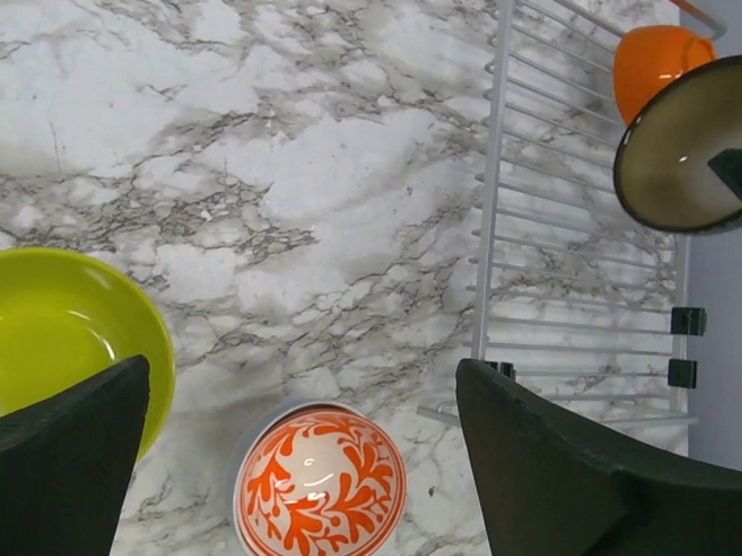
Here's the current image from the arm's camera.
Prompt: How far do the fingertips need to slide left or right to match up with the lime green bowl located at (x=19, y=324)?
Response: Left: 5.6 inches

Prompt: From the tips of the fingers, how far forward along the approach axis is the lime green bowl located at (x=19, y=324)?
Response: 2.9 inches

